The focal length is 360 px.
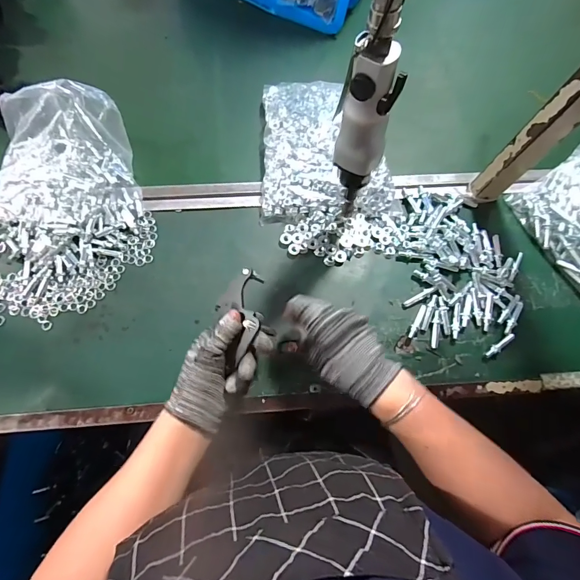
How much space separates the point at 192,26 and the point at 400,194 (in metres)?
0.494

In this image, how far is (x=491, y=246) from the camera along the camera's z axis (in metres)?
0.526

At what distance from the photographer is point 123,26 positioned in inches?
24.77

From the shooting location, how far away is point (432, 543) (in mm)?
243

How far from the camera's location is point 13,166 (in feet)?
1.596

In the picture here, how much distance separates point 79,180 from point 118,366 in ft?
0.866

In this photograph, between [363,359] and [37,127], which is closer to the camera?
[363,359]

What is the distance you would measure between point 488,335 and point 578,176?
0.277 metres

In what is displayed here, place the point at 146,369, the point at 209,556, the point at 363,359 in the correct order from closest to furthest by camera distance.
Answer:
the point at 209,556
the point at 363,359
the point at 146,369

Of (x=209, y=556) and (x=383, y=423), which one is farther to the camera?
(x=383, y=423)

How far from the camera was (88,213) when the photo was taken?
49.3 cm

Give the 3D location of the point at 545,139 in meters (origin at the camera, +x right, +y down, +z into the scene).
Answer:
(0.297, -0.177, 0.426)

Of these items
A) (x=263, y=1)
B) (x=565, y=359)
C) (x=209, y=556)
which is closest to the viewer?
(x=209, y=556)

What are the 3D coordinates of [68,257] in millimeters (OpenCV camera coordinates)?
(-303, -45, 484)

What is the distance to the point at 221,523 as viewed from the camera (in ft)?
0.899

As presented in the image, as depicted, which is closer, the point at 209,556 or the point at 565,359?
the point at 209,556

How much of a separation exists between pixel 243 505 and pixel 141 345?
0.854 ft

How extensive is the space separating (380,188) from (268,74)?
11.69 inches

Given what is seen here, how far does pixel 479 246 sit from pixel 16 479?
3.433 feet

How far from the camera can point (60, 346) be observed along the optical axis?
0.465 metres

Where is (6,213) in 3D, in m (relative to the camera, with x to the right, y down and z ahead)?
(-0.395, -0.106, 0.487)

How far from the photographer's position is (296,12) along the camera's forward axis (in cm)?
63.8

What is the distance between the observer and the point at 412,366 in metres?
0.482
